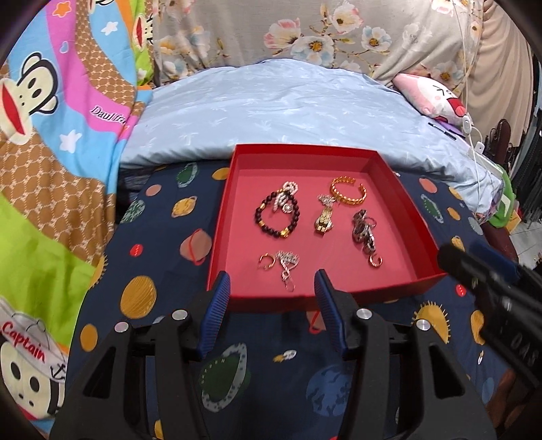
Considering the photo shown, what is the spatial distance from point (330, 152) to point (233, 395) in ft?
1.147

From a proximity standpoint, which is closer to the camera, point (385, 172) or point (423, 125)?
point (385, 172)

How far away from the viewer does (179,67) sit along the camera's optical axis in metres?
0.795

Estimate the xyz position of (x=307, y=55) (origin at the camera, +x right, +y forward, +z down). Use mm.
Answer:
(181, 801, -835)

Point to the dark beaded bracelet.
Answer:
(277, 217)

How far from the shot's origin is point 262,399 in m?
0.131

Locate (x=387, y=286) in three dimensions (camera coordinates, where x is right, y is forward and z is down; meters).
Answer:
(0.100, 0.154, 0.057)

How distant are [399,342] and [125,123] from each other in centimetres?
59.8

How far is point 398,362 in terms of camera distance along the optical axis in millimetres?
144

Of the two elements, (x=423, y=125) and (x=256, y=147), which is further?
(x=423, y=125)

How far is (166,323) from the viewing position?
0.220 ft

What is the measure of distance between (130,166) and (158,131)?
10.1cm

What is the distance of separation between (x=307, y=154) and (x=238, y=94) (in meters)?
0.382

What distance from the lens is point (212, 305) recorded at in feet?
0.282

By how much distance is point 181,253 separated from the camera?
9.16 inches

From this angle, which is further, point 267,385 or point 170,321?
point 267,385

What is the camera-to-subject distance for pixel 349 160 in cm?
32.9

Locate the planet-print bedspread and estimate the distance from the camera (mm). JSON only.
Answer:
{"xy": [163, 237], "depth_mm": 249}

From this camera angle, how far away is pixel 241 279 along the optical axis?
212 millimetres

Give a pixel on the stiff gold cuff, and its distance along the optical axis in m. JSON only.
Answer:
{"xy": [349, 191], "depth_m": 0.310}

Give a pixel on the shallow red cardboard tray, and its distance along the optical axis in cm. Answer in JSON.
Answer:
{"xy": [400, 190], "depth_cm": 25.5}
